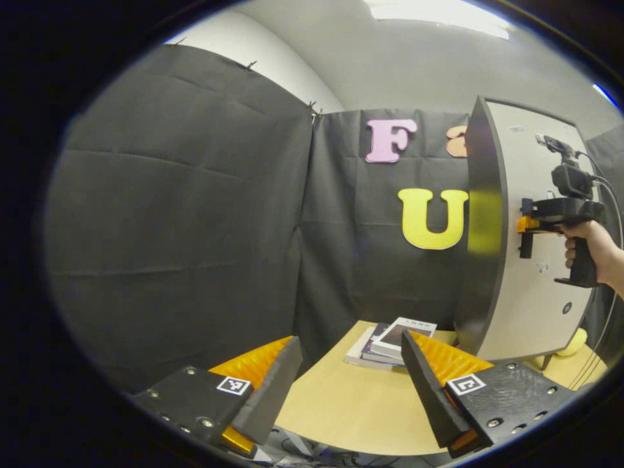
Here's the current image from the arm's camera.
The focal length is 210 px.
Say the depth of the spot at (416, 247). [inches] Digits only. 37
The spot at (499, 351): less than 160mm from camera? no
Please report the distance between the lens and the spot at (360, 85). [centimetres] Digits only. 216
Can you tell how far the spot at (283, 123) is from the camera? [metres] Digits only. 1.08
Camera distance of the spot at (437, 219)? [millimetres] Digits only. 918
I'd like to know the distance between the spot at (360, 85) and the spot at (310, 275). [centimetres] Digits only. 289
